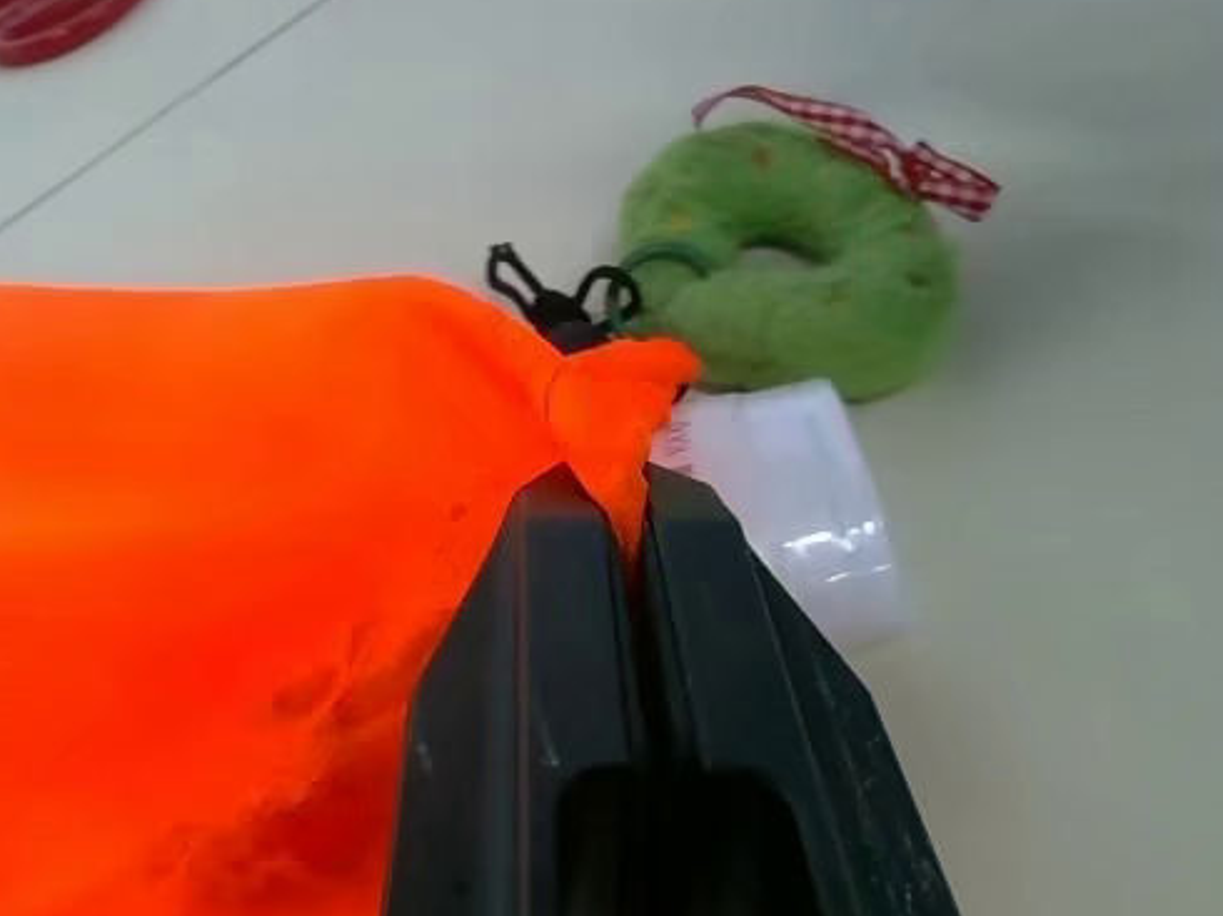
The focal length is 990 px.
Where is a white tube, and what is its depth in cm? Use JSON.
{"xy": [792, 512], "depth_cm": 12.5}
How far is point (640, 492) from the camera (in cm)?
8.3
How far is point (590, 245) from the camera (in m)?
0.23
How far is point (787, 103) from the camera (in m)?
0.21
